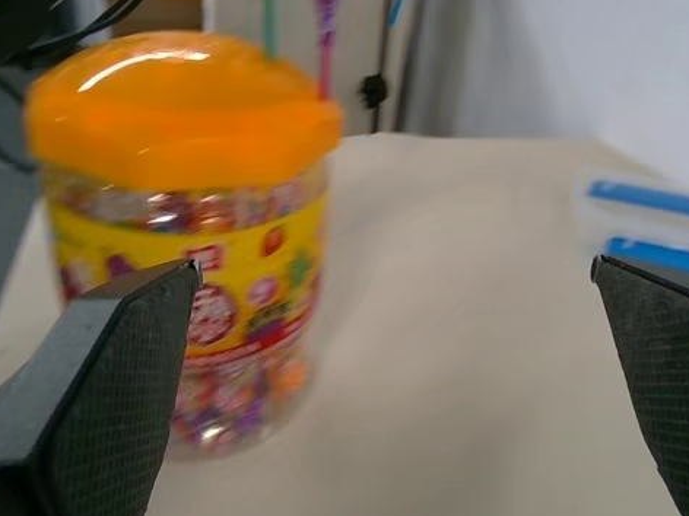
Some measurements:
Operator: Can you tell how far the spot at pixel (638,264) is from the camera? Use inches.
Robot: 3.6
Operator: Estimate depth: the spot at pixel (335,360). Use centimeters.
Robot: 39.1
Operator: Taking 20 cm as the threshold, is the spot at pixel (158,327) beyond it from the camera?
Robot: Nope
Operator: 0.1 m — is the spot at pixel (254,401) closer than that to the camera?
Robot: Nope
